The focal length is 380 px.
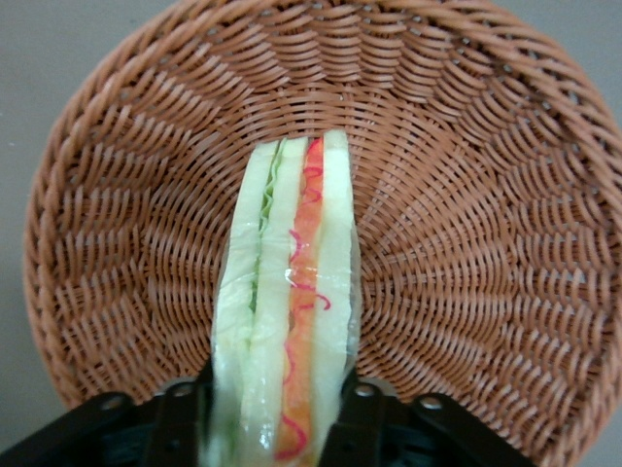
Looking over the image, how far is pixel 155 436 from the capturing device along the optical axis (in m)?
0.089

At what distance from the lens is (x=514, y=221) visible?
0.205m

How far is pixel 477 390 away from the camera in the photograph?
0.223 metres

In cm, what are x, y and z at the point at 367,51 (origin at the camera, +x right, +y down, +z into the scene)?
(2.5, -8.5, 17.1)

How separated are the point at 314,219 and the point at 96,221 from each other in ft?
0.401

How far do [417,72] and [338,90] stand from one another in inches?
1.62

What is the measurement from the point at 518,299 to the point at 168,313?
0.674ft

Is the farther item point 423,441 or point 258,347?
point 258,347

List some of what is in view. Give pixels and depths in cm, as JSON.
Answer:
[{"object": "woven basket", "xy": [485, 195], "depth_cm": 20.3}, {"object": "sandwich", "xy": [290, 321], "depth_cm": 12.8}]

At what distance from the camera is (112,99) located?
16.2 cm

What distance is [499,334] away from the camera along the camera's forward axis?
0.218m

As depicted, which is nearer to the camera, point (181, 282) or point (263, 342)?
point (263, 342)

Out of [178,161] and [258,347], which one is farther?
[178,161]

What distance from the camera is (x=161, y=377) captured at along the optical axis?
0.752 ft

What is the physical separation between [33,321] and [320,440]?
16.1 centimetres

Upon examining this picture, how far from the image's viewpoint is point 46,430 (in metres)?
0.097

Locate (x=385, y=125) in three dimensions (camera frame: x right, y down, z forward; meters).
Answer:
(0.038, -0.060, 0.198)

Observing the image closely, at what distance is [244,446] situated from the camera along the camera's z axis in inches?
4.55
